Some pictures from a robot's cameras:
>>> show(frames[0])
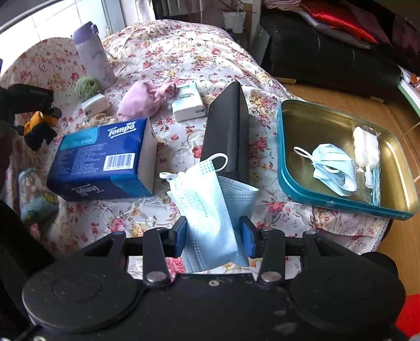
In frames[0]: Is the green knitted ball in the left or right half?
left
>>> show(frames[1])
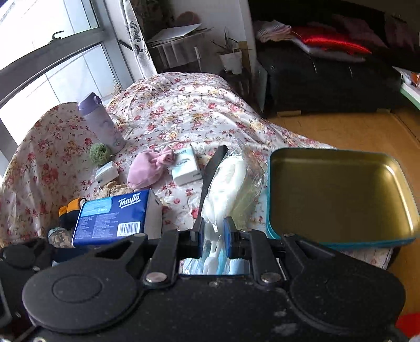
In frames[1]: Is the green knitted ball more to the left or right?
left
